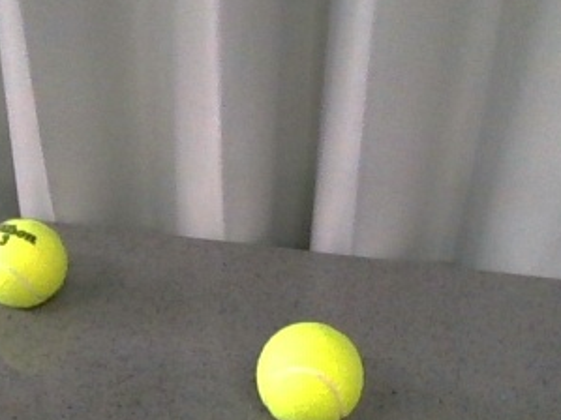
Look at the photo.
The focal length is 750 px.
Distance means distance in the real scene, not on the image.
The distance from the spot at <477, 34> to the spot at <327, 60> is 0.117 meters.
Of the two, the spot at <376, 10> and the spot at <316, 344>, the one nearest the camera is the spot at <316, 344>.
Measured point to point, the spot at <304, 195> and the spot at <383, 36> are 0.173 meters apart.
